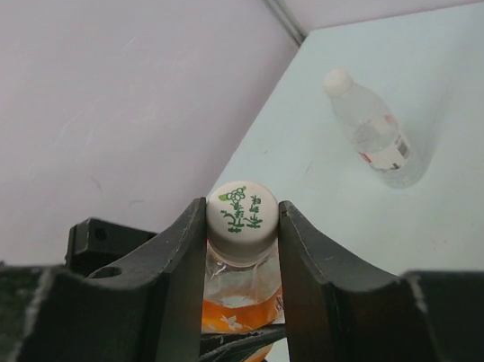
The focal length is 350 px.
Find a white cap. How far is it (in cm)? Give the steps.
Position in the image: (241, 207)
Opposite edges: (240, 181), (245, 263)
Span in the image = √((245 - 240)² + (263 - 181)²) = 82 px
Actual span ≈ 3.2 cm
Distance = focal length · actual span / span in the image = 350 · 3.2 / 82 = 13.7 cm
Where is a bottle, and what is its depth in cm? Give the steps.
Position in the image: (370, 126)
Opposite edges: (351, 141), (391, 114)
Span in the image = √((391 - 351)² + (141 - 114)²) = 48 px
Actual span ≈ 6.0 cm
Distance = focal length · actual span / span in the image = 350 · 6.0 / 48 = 43.8 cm
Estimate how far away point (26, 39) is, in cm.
62.3
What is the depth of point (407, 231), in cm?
48.4
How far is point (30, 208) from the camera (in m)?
0.675
